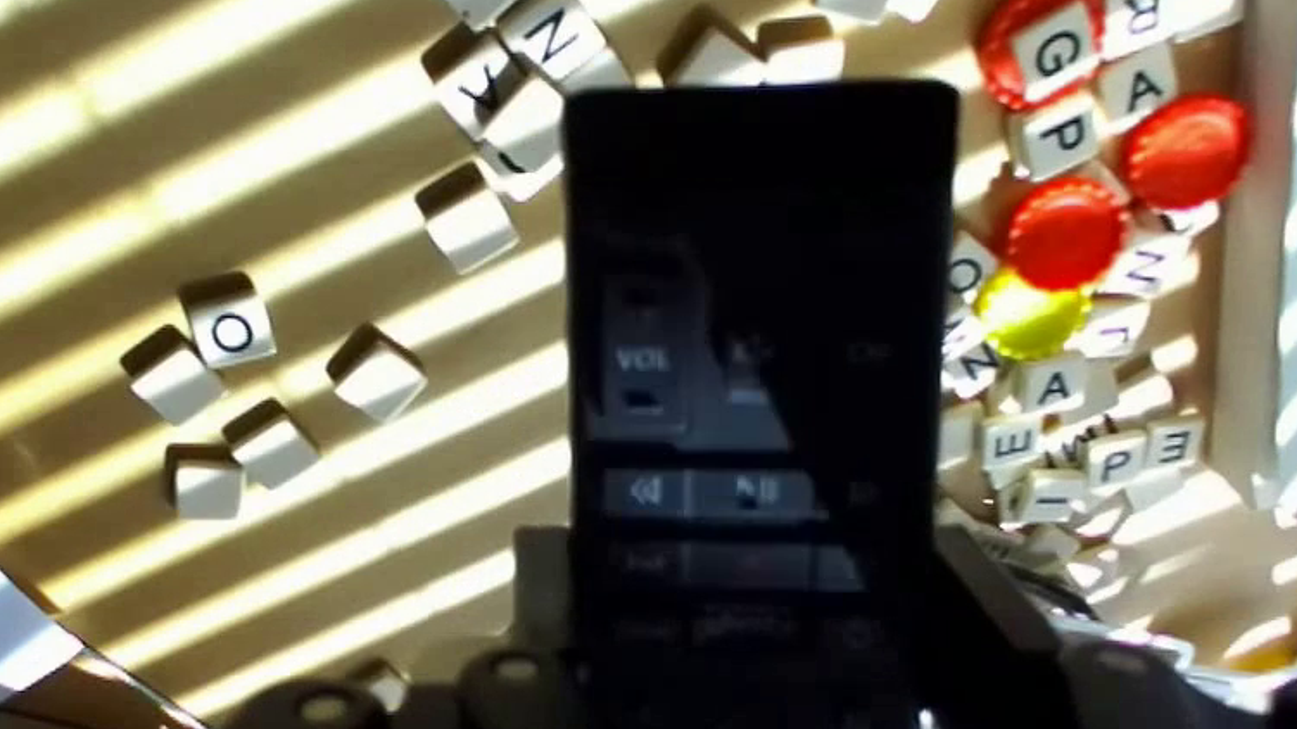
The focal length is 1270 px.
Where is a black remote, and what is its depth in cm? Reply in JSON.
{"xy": [753, 196], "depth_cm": 14.0}
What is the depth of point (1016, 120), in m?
0.338
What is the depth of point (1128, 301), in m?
0.382
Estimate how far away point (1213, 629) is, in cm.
48.8
